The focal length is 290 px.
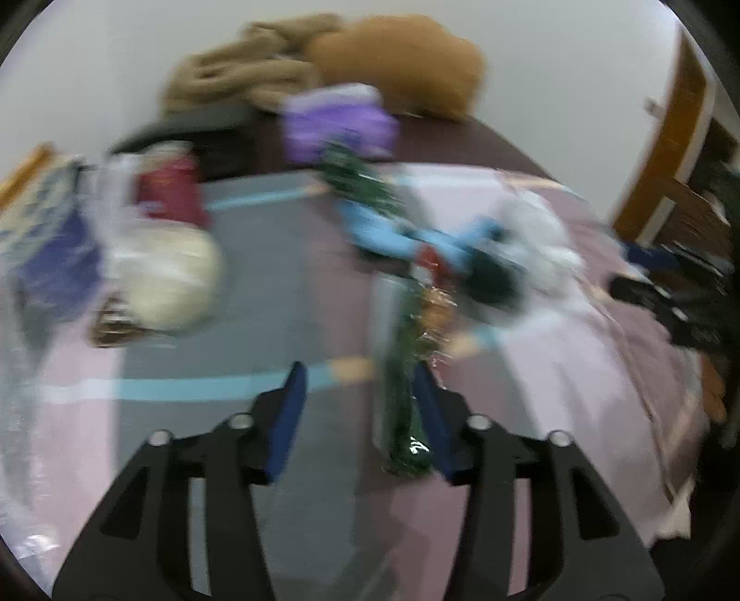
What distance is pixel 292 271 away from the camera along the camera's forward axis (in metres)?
0.220

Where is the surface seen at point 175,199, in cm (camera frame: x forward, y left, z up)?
(19.1, 15.2, 8.2)

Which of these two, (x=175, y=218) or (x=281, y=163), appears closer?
(x=175, y=218)

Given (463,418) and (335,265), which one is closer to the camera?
(463,418)

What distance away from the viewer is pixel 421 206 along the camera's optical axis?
0.282 meters

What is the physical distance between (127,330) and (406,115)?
600mm

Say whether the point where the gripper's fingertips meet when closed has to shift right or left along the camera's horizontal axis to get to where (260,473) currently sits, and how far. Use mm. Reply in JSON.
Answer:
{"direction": "left", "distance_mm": 26}

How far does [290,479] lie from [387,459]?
0.178 ft

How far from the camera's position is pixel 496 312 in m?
0.207

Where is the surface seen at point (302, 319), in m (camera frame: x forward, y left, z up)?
(0.193, 0.039, -0.015)

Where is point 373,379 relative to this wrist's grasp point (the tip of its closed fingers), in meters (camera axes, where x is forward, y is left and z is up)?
(0.040, -0.009, -0.016)

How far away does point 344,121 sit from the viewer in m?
0.301

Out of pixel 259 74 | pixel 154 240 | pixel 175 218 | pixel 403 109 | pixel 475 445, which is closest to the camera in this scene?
pixel 475 445

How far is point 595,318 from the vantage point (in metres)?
0.209

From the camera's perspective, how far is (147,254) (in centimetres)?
14.6

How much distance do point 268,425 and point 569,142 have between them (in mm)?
1312

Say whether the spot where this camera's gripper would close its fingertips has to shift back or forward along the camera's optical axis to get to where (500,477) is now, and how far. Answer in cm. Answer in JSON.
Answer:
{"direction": "back", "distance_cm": 7.8}

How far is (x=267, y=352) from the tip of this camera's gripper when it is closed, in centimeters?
7.4

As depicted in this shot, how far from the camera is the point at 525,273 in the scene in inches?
7.06

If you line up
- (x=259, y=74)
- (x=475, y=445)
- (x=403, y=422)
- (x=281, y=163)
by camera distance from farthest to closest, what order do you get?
(x=259, y=74), (x=281, y=163), (x=403, y=422), (x=475, y=445)

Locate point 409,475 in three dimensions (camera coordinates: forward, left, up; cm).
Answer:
(12.5, -2.6, -9.2)

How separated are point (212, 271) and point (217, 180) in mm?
175

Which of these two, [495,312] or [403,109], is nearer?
[495,312]

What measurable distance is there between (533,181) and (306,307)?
0.393m

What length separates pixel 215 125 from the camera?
25.2cm

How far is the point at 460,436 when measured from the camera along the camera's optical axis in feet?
0.238
